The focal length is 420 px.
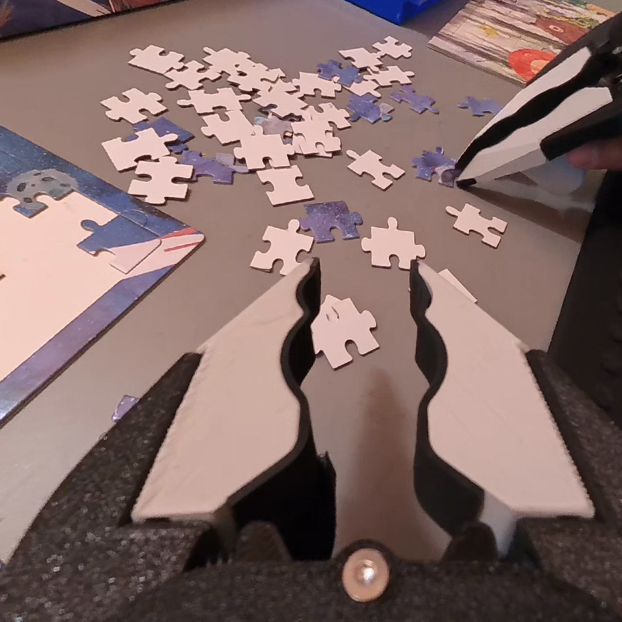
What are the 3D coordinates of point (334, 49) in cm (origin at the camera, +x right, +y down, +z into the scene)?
(2.4, -23.4, 37.0)

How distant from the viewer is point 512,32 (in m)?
0.43

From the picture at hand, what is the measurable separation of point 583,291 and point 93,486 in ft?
0.81

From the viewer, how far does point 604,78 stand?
22.8cm

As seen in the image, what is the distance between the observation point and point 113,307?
0.21 meters

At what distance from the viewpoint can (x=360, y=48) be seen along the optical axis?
37.7 cm

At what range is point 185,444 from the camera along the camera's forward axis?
0.251 ft

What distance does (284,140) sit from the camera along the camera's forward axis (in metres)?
0.29

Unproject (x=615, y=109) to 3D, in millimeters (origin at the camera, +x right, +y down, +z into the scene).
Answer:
(158, -104, 192)

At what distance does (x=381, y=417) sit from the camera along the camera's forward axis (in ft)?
0.62

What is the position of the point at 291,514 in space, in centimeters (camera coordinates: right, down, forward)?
(-0.3, 3.6, 7.7)

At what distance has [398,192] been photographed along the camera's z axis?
0.27m

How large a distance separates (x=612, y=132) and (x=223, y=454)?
246 mm

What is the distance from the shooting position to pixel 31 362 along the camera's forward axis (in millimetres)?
197
